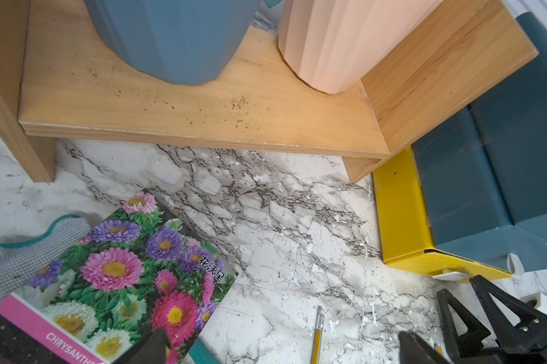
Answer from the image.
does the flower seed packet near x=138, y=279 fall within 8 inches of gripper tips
Yes.
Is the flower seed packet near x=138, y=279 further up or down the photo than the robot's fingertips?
Up.
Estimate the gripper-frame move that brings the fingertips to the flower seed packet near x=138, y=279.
4.3 inches to the left / 1.7 inches down / 3.1 inches forward.
